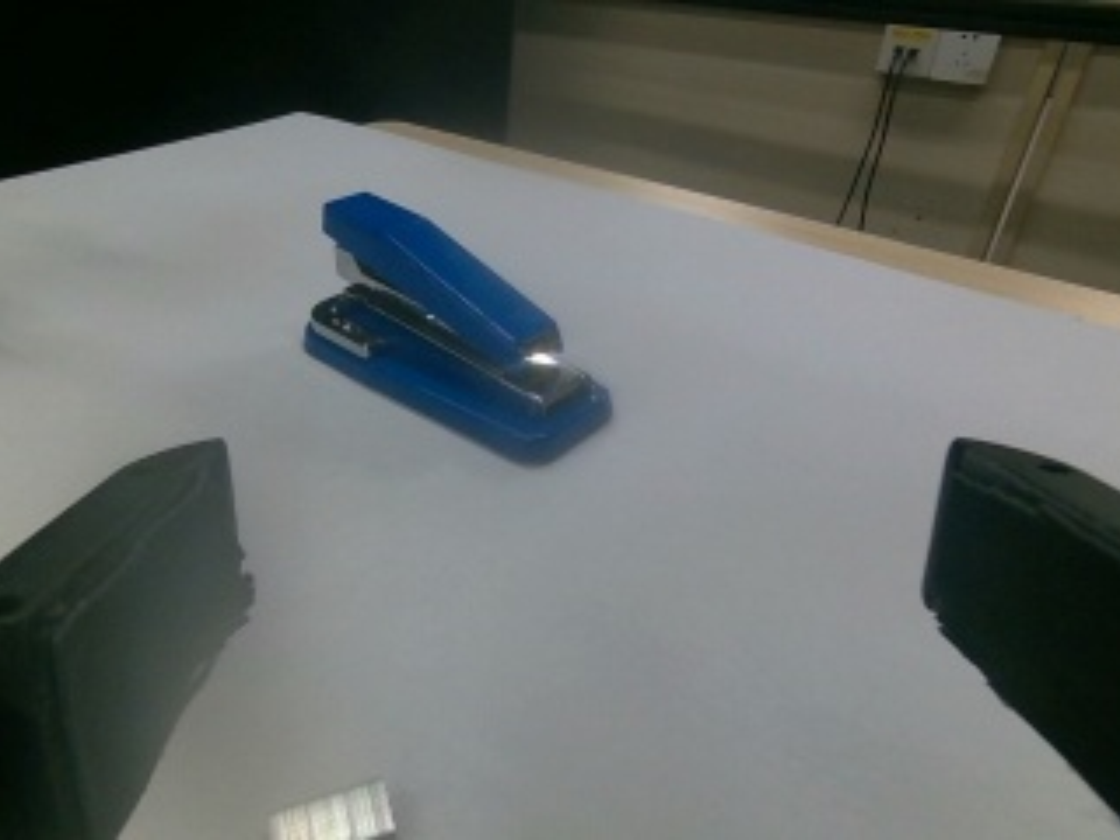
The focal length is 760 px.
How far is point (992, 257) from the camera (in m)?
1.348
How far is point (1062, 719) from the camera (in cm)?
7.1
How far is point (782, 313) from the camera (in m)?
0.353
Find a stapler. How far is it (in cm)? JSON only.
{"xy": [435, 334], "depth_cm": 28.8}
